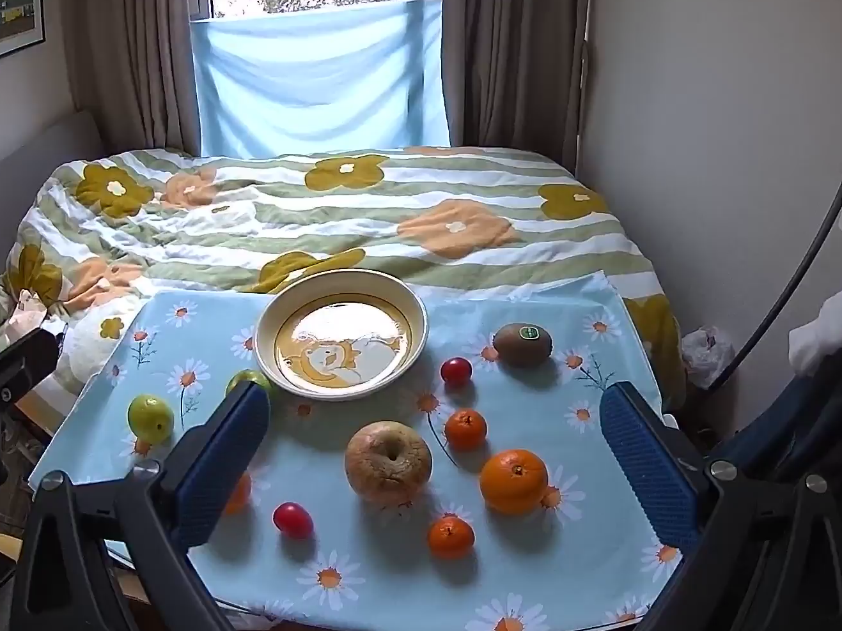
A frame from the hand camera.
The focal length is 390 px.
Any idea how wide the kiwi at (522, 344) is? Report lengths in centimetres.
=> 6.6cm.
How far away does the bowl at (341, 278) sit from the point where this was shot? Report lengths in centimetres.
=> 50.5cm.
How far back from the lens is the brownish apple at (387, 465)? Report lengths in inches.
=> 10.9in.
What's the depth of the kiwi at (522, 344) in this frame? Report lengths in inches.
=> 16.2in.
